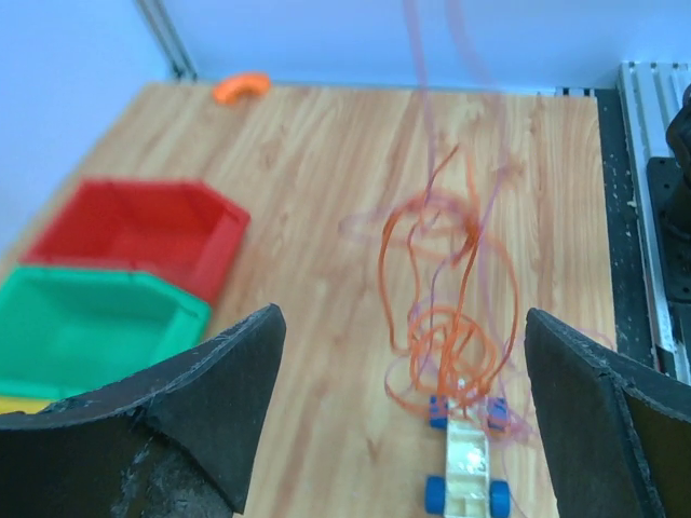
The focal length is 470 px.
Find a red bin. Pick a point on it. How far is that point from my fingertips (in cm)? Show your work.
Where the fingertips would meet: at (402, 318), depth ≈ 14.9 cm
Red bin: at (161, 229), depth ≈ 55.0 cm
Forward = object depth - fingertip depth = 55.0 - 14.9 = 40.1 cm
Right of the fingertips ≈ -28.9 cm
Down from the fingertips ≈ -5.8 cm
Total distance = sqrt(forward^2 + right^2 + down^2) = sqrt(40.1^2 + (-28.9)^2 + (-5.8)^2) = 49.8 cm
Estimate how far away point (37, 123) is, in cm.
58.9
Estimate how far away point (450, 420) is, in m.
0.377
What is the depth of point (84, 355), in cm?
46.5
